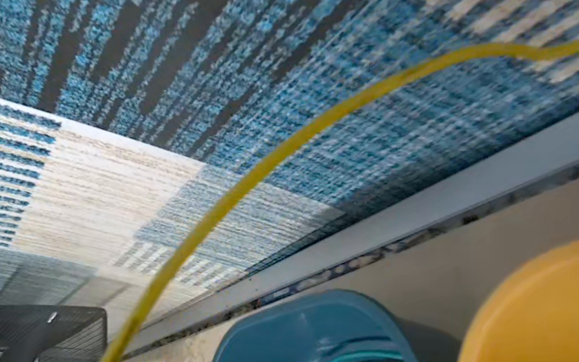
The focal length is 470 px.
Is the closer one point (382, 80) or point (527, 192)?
point (382, 80)

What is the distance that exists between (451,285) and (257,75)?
5.32 inches

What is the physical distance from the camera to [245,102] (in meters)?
0.229

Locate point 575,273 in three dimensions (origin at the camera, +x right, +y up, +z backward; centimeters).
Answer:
(7.9, -2.5, -15.0)

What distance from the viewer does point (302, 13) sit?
0.186 meters

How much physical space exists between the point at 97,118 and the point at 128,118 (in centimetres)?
1.6

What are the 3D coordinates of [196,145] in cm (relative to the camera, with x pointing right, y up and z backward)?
(-5.3, 1.9, -25.7)

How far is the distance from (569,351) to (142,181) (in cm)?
22.4

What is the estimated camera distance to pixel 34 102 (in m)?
0.214

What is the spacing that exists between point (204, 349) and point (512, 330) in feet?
1.078

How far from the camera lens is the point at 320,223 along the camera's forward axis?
34.6 cm

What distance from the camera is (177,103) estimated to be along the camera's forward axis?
0.743 feet

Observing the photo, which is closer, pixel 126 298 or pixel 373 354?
pixel 373 354

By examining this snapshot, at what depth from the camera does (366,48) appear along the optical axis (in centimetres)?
20.5

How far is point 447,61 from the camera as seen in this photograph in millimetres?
205

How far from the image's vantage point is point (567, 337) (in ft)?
0.554

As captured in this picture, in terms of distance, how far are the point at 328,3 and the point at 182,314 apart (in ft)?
1.271

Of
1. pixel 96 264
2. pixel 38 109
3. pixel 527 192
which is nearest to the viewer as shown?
pixel 38 109

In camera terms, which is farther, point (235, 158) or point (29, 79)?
point (235, 158)

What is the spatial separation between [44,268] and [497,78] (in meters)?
0.393

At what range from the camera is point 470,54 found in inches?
7.81

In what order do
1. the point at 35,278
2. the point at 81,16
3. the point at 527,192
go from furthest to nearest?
1. the point at 35,278
2. the point at 527,192
3. the point at 81,16

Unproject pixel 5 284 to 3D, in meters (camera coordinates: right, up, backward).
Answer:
(-0.301, -0.103, -0.450)
